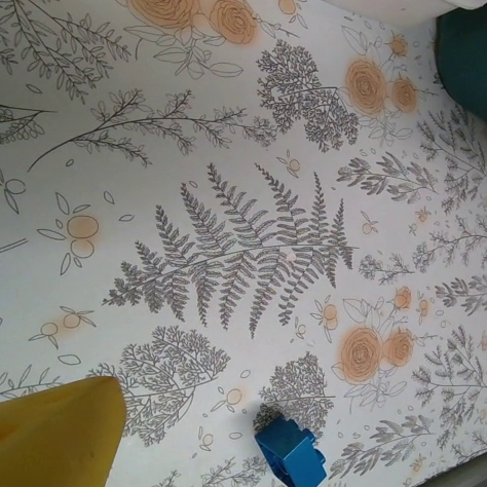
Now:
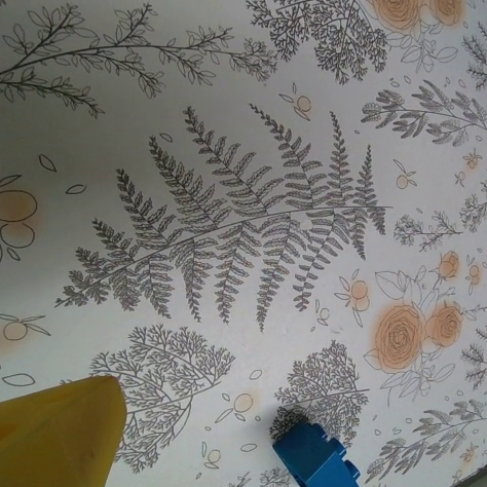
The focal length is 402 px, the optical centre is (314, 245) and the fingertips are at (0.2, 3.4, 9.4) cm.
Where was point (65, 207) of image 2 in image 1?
[117, 230]
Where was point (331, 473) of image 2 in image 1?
[303, 453]
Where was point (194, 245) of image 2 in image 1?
[207, 266]
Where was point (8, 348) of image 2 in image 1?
[65, 334]
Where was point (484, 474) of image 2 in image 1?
[430, 484]
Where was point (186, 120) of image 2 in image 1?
[208, 172]
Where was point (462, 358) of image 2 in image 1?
[413, 377]
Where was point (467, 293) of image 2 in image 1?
[418, 322]
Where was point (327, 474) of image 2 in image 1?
[300, 453]
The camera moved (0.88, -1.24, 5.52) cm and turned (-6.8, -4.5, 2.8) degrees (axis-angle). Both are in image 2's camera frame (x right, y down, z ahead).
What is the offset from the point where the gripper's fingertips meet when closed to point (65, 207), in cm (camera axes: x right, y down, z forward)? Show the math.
Same point in image 1: (117, 230)
Lens distortion: small
Corrected for the turn = (117, 230) rotated by (6.8, 4.5, -2.8) degrees = (151, 192)
Disparity in x = 151 - 65 = 86 px
Pixels from centre = 151 - 314 = -163 px
Depth = (focal length · move right - pixels from centre · move ahead) / disparity = (402 · 0.88 - (-163) · 5.52) / 86 = (353.76 - (-899.76)) / 86 = 1253.52 / 86 = 14.6 cm
Right of the camera = (x - centre x) · depth / focal length = (65 - 314) · 14.6 / 402 = -9.0 cm
Down from the camera = (y - centre y) · depth / focal length = (207 - 245) · 14.6 / 402 = -1.4 cm
From the fingertips = (right, down, depth) - fingertips = (-9.0, -1.4, 14.6) - (0.2, 3.4, 9.4) = (-9.2, -4.8, 5.2) cm
Would closing now pinch that exact spot? no
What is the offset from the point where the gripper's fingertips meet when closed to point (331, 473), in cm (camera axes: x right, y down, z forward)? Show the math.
Same point in image 1: (303, 453)
Lens distortion: small
Corrected for the turn = (303, 453) rotated by (6.8, 4.5, -2.8) degrees = (343, 396)
Disparity in y = 396 - 473 = -77 px
Pixels from centre = 396 - 245 = 151 px
Depth = (focal length · move down - pixels from centre · move ahead) / disparity = (402 · (-1.24) - 151 · 5.52) / (-77) = (-498.48 - 833.52) / (-77) = -1332 / (-77) = 17.3 cm
Right of the camera = (x - centre x) · depth / focal length = (331 - 314) · 17.3 / 402 = 0.7 cm
Down from the camera = (y - centre y) · depth / focal length = (473 - 245) · 17.3 / 402 = 9.8 cm
From the fingertips = (right, down, depth) - fingertips = (0.7, 9.8, 17.3) - (0.2, 3.4, 9.4) = (0.5, 6.4, 7.9) cm
Would closing now pinch that exact spot? no
